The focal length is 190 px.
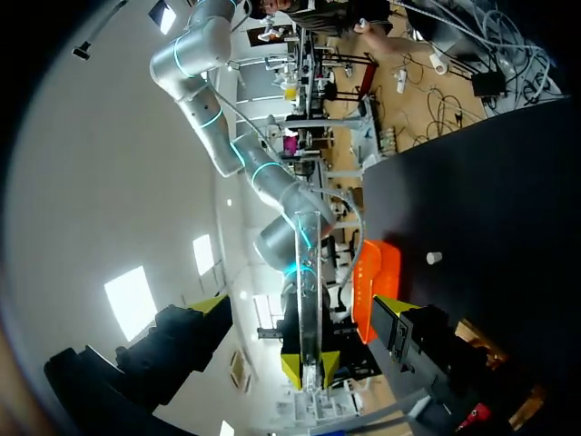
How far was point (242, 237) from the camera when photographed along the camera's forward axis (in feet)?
17.351

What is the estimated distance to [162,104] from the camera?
5.544 feet

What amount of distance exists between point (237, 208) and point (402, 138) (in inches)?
173.53

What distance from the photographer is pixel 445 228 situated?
0.890 ft

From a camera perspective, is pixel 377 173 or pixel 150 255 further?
pixel 150 255

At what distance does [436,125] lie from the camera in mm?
961

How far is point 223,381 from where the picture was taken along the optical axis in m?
2.534

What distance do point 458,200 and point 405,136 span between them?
1.542 meters

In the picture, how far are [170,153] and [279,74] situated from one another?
3815 mm

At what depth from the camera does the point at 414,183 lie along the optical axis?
35.8 centimetres

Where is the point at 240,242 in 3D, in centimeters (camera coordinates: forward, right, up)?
(497.7, -160.1, -40.9)

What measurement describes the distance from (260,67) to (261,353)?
30.409 feet

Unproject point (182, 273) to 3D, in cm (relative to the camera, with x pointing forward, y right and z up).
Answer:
(228.9, -165.6, -64.8)

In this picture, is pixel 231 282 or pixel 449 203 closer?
pixel 449 203

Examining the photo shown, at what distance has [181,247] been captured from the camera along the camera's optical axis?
2356 millimetres

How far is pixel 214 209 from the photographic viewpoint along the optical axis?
3680 mm

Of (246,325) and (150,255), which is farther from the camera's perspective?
(246,325)

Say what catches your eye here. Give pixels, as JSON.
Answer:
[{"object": "tube", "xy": [309, 299]}]
